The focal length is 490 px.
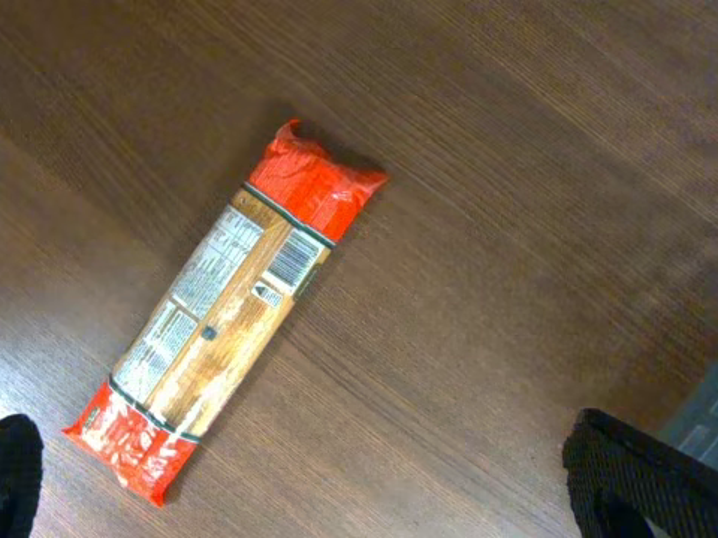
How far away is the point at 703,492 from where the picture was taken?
0.068m

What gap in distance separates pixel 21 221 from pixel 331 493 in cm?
33.5

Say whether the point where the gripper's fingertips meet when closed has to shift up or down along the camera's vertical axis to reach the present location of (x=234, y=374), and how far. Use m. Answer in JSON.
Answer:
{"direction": "down", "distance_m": 0.045}

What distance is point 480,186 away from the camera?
38.2 cm

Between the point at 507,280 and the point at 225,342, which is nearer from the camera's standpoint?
the point at 225,342

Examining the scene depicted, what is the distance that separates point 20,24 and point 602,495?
19.79 inches

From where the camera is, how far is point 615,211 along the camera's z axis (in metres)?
0.383

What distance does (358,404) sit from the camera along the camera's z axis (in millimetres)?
379

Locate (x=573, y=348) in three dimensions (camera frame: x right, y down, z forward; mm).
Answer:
(162, 61, 381)

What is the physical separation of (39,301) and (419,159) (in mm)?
329

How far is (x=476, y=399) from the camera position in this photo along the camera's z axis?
37.9 centimetres

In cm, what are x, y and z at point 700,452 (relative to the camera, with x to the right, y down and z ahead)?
(21.3, 11.4, 31.7)

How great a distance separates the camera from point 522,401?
0.380 meters

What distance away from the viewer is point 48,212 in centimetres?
38.0

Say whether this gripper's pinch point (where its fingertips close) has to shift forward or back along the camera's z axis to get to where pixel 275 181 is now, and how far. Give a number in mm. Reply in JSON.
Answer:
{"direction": "forward", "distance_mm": 253}

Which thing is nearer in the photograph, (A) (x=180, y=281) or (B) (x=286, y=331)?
(A) (x=180, y=281)

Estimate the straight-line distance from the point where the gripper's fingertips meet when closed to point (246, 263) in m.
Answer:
0.266

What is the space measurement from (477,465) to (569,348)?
0.371 feet

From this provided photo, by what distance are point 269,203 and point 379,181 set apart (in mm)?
84

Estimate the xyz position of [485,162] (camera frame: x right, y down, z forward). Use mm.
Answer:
(97, -83, 383)

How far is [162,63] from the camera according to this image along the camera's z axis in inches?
15.06

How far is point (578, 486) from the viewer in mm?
93

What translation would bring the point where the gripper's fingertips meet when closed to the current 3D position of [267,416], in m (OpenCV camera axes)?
(-0.065, 0.082, 0.283)

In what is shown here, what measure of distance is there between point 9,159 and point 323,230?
0.273 m
